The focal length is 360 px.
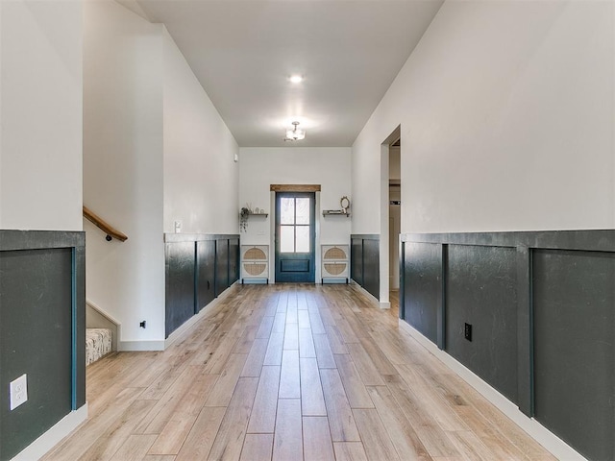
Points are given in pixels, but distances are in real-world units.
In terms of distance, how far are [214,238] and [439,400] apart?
12.1 ft

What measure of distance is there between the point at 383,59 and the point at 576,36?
2.44 m

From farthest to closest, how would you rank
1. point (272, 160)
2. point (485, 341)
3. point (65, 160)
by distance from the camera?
point (272, 160) → point (485, 341) → point (65, 160)

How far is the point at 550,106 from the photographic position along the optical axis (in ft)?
5.29

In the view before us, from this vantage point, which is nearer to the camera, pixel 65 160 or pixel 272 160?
pixel 65 160

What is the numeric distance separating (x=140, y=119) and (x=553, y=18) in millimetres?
2913

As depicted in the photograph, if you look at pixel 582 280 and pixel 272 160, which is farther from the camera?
pixel 272 160

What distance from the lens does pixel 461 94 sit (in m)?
2.51

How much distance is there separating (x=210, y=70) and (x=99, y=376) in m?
3.15

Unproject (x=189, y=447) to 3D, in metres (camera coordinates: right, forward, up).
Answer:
(-0.53, 1.61, -0.98)

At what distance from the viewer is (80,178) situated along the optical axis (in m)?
1.87

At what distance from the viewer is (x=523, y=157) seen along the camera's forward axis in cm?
181

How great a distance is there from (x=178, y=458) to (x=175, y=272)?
2.02 metres

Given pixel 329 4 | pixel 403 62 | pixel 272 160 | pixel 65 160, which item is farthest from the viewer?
pixel 272 160

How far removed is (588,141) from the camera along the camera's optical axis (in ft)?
4.58

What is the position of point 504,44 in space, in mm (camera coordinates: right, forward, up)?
(1091, 1968, 1027)

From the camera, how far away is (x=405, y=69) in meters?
3.78

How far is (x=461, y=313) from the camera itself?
8.16 ft

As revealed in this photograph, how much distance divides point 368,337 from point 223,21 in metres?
3.11

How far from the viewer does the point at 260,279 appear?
7.42 meters

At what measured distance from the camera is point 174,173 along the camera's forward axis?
3.34m

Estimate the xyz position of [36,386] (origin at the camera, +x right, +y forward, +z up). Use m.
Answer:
(-1.18, 1.55, -0.68)

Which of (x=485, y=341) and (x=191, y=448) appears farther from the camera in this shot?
(x=485, y=341)
